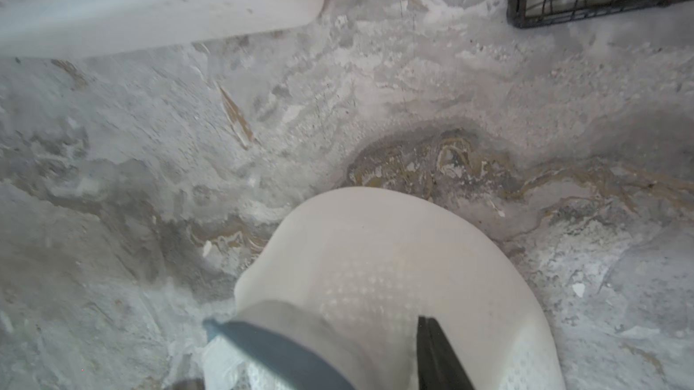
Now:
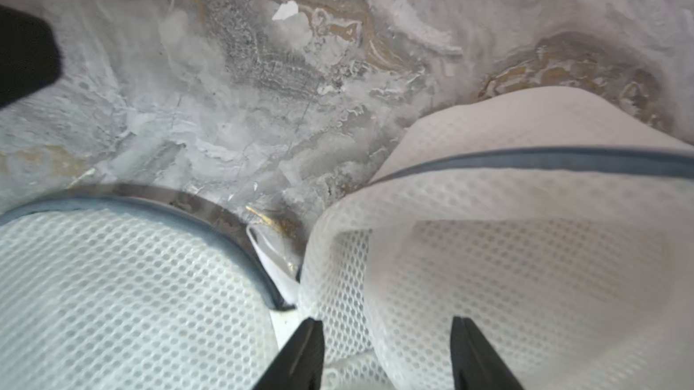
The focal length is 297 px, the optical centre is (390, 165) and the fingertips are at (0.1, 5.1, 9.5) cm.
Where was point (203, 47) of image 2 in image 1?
[182, 291]
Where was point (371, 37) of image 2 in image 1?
[248, 237]
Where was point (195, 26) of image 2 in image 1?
[176, 282]
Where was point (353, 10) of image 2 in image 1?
[234, 226]
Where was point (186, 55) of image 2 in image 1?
[177, 300]
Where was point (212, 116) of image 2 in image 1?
[197, 330]
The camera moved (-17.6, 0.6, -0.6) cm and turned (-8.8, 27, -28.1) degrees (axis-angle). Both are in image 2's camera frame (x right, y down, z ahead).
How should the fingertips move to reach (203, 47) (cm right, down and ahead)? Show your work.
Same point in image 1: (182, 291)
Lens distortion: small
With the camera's turn undone = (182, 291) rotated by (8.8, -27, 28.1) degrees = (-213, 74)
Disparity in x = -213 - 203 = -416 px
Pixels from centre = -213 - 390 = -603 px
Depth = (focal length × move right - pixels from centre × move ahead) / disparity = (297 × (-17.6) - (-603) × (-0.6)) / (-416) = (-5227.2 - 361.8) / (-416) = -5589 / (-416) = 13.4 cm
Right of the camera ≈ -8.4 cm
Down from the camera ≈ -5.0 cm
From the fingertips = (right, down, depth) - fingertips = (-8.4, -5.0, 13.4) - (0.1, 5.1, 9.5) = (-8.5, -10.1, 3.9) cm
Between the fingers? no
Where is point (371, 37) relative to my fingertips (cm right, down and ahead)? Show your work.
Same point in image 1: (248, 237)
Lens distortion: small
With the camera's turn undone = (248, 237) rotated by (8.8, -27, 28.1) degrees = (-7, 58)
Disparity in x = -7 - 371 = -378 px
Pixels from centre = -7 - 390 = -397 px
Depth = (focal length × move right - pixels from centre × move ahead) / disparity = (297 × (-17.6) - (-397) × (-0.6)) / (-378) = (-5227.2 - 238.2) / (-378) = -5465.4 / (-378) = 14.5 cm
Right of the camera ≈ -0.9 cm
Down from the camera ≈ -5.8 cm
From the fingertips = (right, down, depth) - fingertips = (-0.9, -5.8, 14.5) - (0.1, 5.1, 9.5) = (-1.0, -10.9, 5.0) cm
Between the fingers? no
